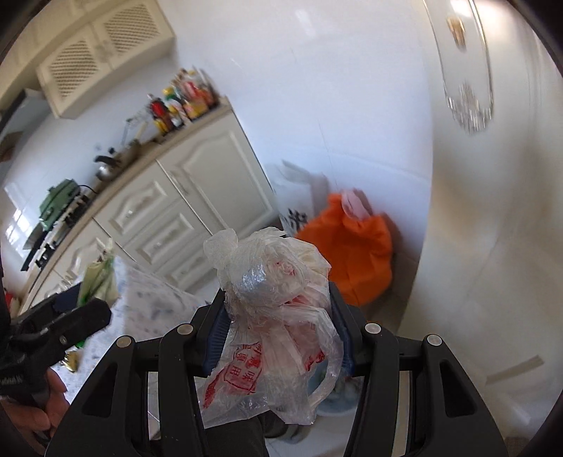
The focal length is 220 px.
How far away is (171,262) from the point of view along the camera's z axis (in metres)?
1.024

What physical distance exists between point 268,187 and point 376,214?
2.306ft

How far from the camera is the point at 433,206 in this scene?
24.8 cm

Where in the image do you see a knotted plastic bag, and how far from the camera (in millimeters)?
(270, 316), 99 millimeters

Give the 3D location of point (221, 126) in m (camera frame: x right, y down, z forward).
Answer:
(-0.246, -0.473, 0.876)

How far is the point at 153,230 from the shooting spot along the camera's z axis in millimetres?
905

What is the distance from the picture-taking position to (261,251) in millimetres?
106

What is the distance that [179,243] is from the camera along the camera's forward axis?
1.009 m

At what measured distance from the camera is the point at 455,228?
22.6cm

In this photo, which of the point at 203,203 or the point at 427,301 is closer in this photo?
the point at 427,301

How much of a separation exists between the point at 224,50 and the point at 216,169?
54.6 cm

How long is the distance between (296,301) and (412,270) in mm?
649

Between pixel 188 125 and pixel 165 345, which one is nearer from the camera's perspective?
pixel 165 345

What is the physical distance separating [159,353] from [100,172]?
118.1 centimetres

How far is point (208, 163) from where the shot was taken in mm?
924

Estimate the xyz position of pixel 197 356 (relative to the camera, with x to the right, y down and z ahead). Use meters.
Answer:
(-0.030, 0.046, 0.068)

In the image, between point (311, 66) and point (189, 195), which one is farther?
point (189, 195)

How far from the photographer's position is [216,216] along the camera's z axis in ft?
3.514
